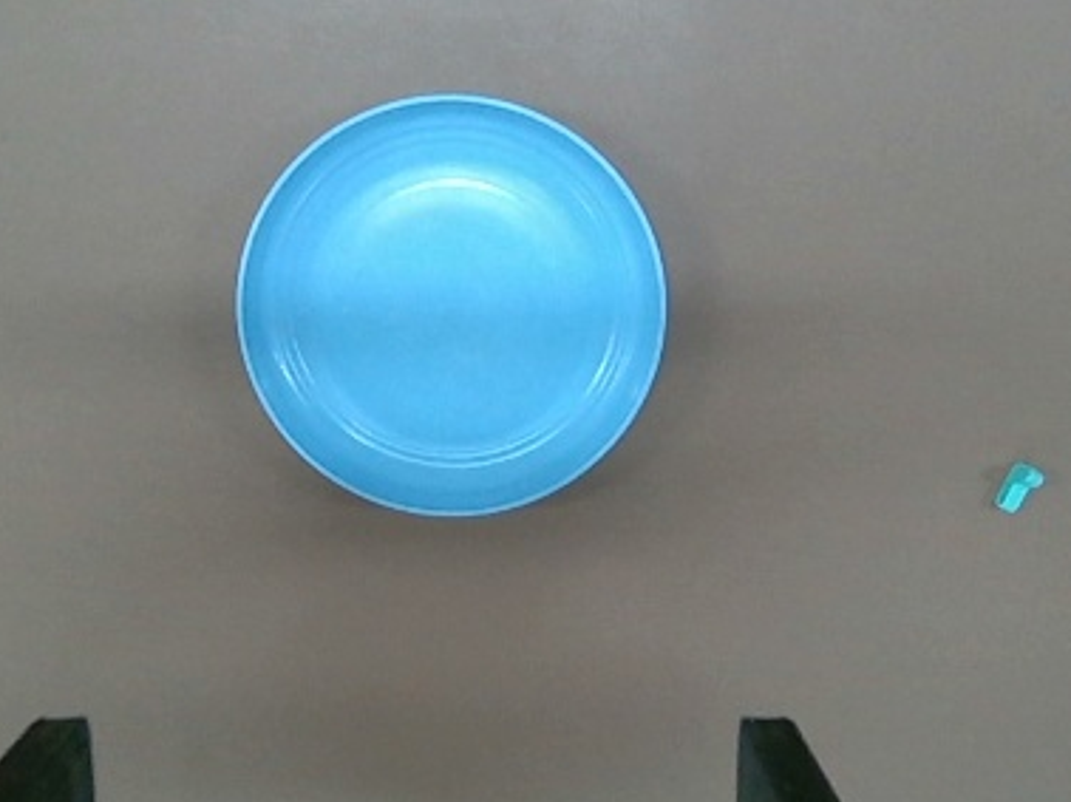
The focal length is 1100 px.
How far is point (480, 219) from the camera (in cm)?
51.6
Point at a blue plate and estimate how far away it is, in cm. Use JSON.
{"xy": [451, 307], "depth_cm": 52.4}
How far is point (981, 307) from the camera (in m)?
0.534
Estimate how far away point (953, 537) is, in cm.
55.8
